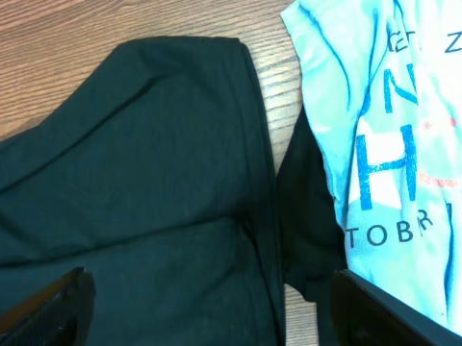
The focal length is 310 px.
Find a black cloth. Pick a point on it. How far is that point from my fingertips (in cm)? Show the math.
Where the fingertips would meet: at (210, 286), depth ≈ 9.5 cm
Black cloth: at (313, 234), depth ≈ 26.1 cm
Forward = object depth - fingertip depth = 26.1 - 9.5 = 16.6 cm
Right of the fingertips ≈ 8.6 cm
Down from the fingertips ≈ 1.8 cm
Distance = sqrt(forward^2 + right^2 + down^2) = sqrt(16.6^2 + 8.6^2 + 1.8^2) = 18.8 cm
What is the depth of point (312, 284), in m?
0.26
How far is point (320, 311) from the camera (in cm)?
26.8
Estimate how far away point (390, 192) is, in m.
0.22
